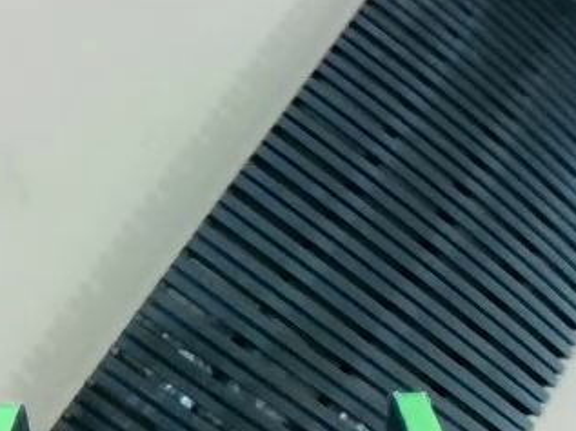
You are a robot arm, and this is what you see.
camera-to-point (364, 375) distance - 24.9cm
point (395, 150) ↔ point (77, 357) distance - 15.4cm
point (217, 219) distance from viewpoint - 24.9cm
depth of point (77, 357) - 24.4cm
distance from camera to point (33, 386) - 23.7cm
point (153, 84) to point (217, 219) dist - 6.8cm
